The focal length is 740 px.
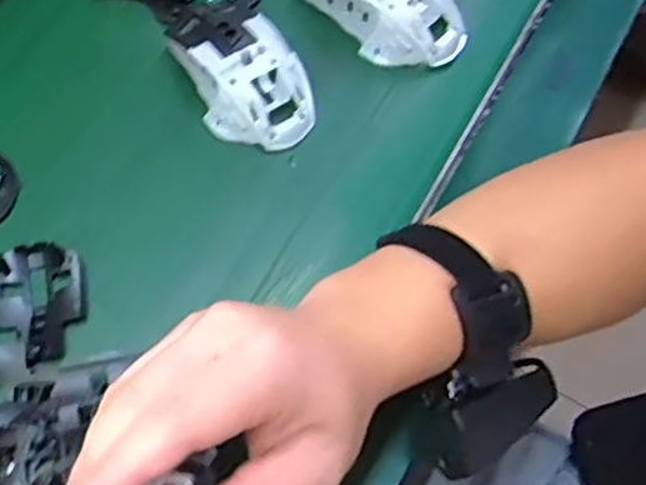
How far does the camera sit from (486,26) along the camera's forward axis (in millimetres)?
772

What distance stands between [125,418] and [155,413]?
12 millimetres

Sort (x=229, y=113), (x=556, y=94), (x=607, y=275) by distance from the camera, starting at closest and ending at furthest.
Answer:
(x=607, y=275)
(x=229, y=113)
(x=556, y=94)

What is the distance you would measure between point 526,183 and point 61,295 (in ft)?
0.815

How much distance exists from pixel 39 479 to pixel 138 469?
0.137 meters

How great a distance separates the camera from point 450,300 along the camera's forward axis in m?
0.340

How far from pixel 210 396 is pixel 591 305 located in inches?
8.62

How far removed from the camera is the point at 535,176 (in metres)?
0.398

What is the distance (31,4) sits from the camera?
19.48 inches

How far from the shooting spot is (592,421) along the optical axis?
1.878 ft

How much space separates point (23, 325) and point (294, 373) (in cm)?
19.2

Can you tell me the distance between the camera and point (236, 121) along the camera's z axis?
17.38 inches

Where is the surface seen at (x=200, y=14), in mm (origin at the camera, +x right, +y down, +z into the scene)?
(-78, -145, 458)

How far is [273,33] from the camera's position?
17.52 inches

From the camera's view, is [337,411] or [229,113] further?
[229,113]

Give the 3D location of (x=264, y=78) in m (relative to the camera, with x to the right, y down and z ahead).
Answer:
(-0.036, -0.099, 0.442)

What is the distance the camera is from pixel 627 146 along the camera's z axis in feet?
1.290

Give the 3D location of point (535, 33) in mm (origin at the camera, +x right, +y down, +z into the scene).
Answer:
(133, -136, 510)

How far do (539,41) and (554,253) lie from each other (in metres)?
0.180

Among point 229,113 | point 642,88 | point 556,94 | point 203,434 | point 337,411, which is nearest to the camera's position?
point 203,434

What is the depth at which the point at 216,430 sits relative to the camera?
246mm

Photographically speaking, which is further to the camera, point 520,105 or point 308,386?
point 520,105

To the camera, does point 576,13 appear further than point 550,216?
Yes
